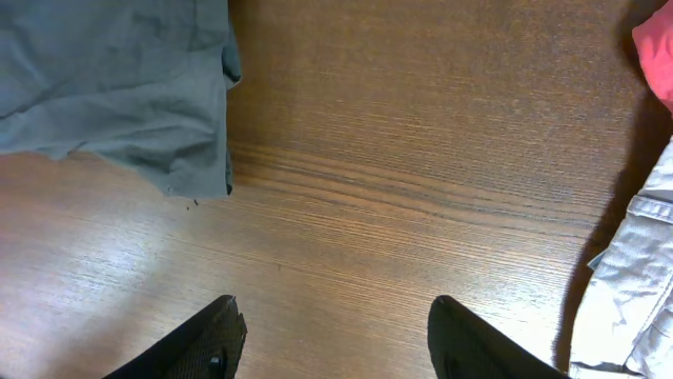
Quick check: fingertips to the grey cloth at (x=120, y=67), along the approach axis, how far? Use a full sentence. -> Only counting the approach direction, the grey cloth at (x=120, y=67) is forward of the fingertip plane by 21.9cm.
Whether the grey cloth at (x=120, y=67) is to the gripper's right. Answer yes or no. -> no
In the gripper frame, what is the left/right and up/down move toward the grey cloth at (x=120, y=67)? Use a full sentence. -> Aligning the claw with the grey cloth at (x=120, y=67) in gripper coordinates takes 17.5cm left and 4.6cm up.
